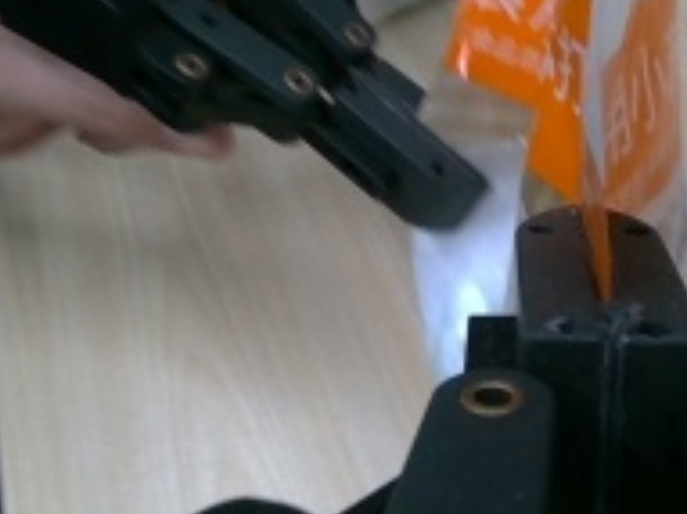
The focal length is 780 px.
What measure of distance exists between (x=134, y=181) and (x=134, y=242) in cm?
3.4

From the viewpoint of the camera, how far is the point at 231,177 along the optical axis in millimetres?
326

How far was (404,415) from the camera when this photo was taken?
24.1 cm

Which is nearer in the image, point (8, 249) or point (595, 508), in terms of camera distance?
point (595, 508)

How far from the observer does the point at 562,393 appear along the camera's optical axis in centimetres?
7.4

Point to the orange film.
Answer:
(602, 253)

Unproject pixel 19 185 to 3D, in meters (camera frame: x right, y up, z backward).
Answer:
(-0.135, 0.032, -0.368)

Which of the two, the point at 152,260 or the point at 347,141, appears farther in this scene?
the point at 152,260

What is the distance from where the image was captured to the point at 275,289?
0.941ft

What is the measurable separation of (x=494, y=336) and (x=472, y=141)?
0.320 ft

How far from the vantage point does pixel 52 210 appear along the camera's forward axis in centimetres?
35.2

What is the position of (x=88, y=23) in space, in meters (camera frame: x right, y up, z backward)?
(-0.054, 0.051, -0.180)

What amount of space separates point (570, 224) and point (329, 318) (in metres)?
0.17

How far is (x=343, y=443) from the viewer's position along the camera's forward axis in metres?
0.24

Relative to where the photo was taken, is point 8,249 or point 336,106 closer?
point 336,106

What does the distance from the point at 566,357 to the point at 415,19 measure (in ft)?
0.96

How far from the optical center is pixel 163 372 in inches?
11.20

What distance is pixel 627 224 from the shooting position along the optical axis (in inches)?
4.08
